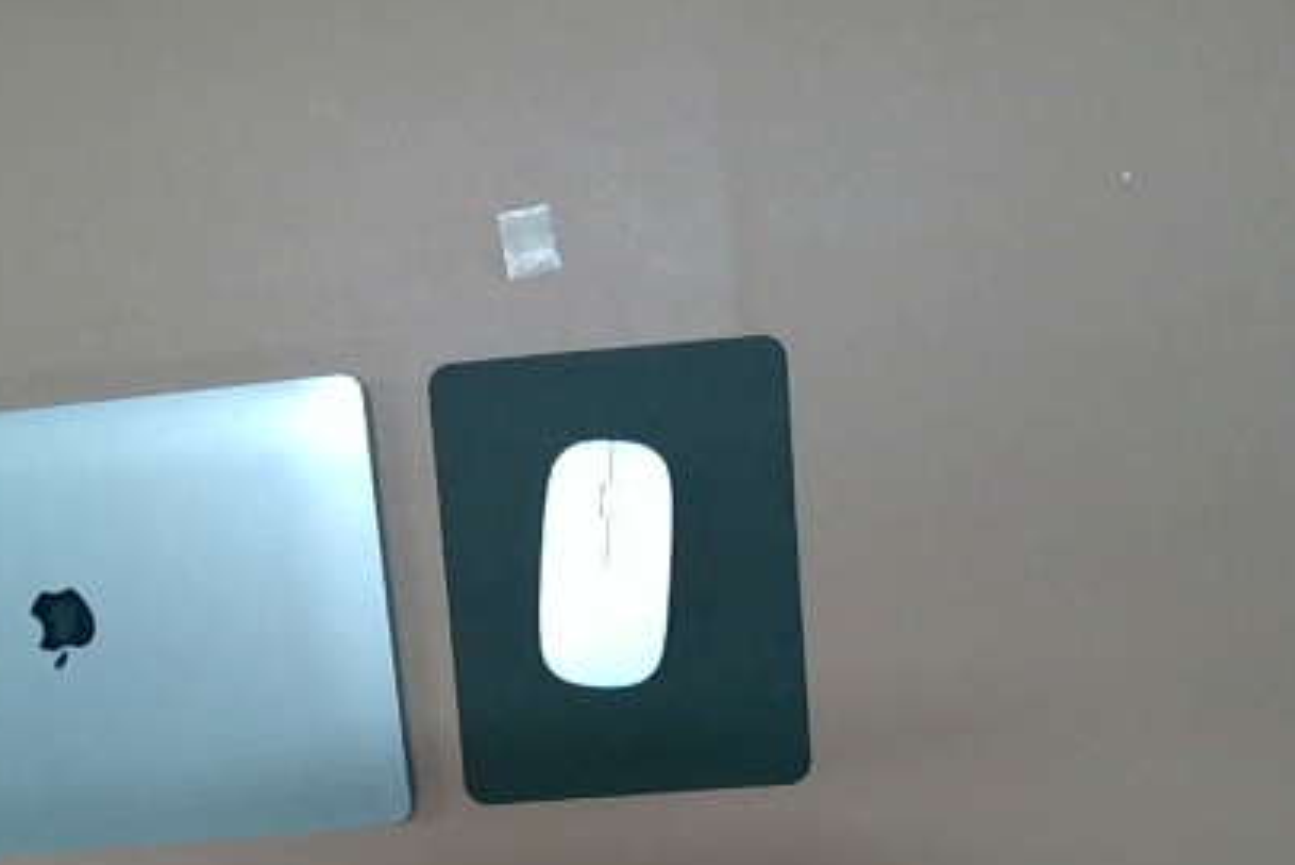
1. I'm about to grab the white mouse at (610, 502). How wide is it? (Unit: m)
Maybe 0.059 m.
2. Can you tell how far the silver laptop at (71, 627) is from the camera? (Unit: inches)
It's roughly 22.7 in from the lens.
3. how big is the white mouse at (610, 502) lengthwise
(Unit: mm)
Estimated 112 mm.
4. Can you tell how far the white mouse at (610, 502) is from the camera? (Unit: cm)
About 55.6 cm from the camera.
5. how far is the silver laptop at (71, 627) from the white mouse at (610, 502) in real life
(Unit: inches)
They're about 10.1 in apart.
